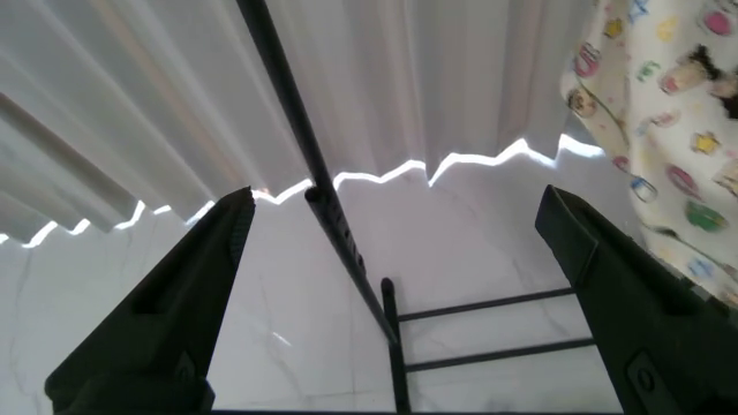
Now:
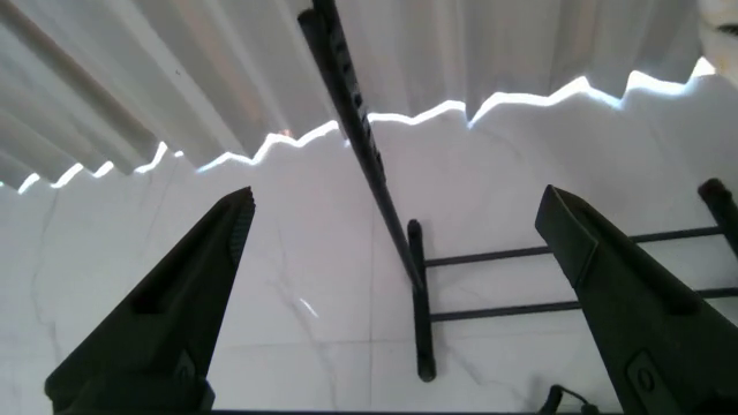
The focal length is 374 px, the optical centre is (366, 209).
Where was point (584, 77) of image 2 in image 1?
[523, 139]
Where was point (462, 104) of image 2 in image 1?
[423, 164]
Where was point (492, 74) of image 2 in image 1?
[447, 137]
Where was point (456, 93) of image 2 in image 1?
[416, 154]
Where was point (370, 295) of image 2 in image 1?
[350, 349]
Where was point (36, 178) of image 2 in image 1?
[5, 238]
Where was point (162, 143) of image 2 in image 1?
[140, 202]
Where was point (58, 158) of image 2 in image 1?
[32, 218]
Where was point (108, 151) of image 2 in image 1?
[86, 210]
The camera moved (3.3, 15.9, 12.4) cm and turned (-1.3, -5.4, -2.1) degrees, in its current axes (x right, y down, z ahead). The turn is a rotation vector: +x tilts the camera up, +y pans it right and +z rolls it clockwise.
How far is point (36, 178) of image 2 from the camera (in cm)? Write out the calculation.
Same point in image 1: (5, 238)
Lens distortion: small
Corrected for the turn = (5, 238) rotated by (1.3, 5.4, 2.1) degrees = (67, 216)
Parallax in y = 216 − 178 = 38 px
Pixels from centre = 216 − 209 = 7 px
Depth = (focal length × move down − pixels from centre × move ahead) ÷ parallax = (374 × 15.9 − 7 × 12.4) ÷ 38 = (5946.6 − 86.8) ÷ 38 = 5859.8 ÷ 38 = 154.2 cm
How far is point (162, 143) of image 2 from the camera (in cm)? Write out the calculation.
Same point in image 1: (140, 202)
Lens distortion: small
Corrected for the turn = (140, 202) rotated by (1.3, 5.4, 2.1) degrees = (186, 187)
Parallax in y = 187 − 143 = 44 px
Pixels from centre = 187 − 209 = -22 px
Depth = (focal length × move down − pixels from centre × move ahead) ÷ parallax = (374 × 15.9 − (-22) × 12.4) ÷ 44 = (5946.6 − (-272.8)) ÷ 44 = 6219.4 ÷ 44 = 141.3 cm
